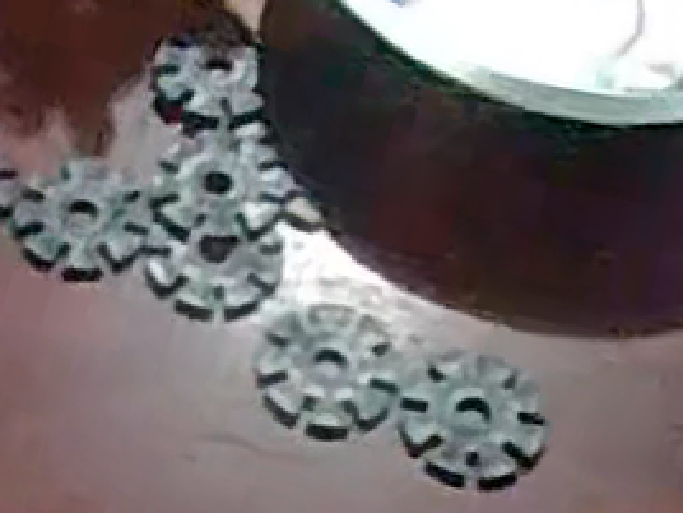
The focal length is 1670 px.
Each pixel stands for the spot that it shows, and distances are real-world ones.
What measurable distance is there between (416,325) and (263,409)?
4.2 centimetres

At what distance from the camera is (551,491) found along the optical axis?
0.363 metres

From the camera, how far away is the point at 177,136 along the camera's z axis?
401mm

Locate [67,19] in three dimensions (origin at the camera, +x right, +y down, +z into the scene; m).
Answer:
(-0.070, -0.060, 0.420)

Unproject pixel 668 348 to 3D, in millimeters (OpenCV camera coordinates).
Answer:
(74, 21, 388)

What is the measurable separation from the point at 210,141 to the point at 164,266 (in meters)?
0.037

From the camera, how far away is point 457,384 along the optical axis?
1.230 ft

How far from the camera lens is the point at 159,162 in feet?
1.300

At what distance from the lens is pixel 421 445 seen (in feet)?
1.199

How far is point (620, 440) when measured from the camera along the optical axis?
37.2cm

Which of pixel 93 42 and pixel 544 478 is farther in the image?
pixel 93 42

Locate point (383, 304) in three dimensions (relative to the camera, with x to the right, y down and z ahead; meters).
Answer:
(0.010, 0.011, 0.384)

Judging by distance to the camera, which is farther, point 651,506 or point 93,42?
point 93,42

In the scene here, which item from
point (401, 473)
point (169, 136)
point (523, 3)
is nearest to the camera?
point (401, 473)

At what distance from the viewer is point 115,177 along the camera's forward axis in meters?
0.393

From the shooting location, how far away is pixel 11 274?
1.235ft

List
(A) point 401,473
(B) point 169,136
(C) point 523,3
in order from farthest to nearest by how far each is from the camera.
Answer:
(C) point 523,3 > (B) point 169,136 > (A) point 401,473

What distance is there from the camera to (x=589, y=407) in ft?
1.235

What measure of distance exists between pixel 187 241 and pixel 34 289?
1.47 inches

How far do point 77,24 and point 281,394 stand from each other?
0.381 ft

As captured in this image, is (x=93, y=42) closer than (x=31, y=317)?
No

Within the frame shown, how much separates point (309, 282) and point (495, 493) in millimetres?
64
